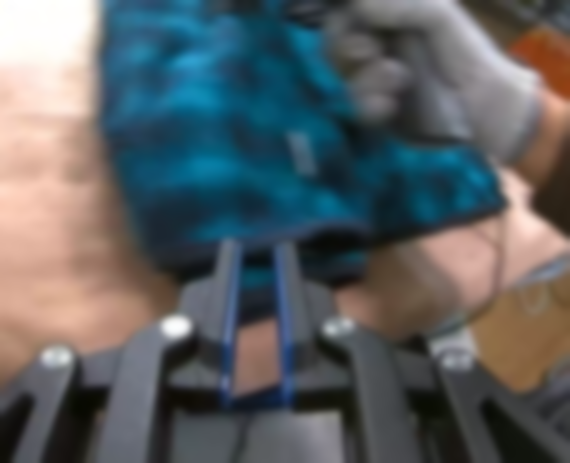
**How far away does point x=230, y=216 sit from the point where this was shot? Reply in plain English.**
It's about 20.5 cm away.

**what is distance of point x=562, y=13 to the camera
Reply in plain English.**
252.7 cm or so.

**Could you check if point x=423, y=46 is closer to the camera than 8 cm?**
No

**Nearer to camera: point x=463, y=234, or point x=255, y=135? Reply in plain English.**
Point x=255, y=135 is nearer the lens.

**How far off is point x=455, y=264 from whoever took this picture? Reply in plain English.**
Approximately 30.4 cm.

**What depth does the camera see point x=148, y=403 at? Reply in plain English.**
About 6.2 cm.

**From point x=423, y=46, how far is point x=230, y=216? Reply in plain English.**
approx 14.1 cm

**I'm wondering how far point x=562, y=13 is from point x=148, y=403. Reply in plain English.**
About 411.7 cm.

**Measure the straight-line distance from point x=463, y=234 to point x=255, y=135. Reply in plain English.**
Roughly 21.5 cm.

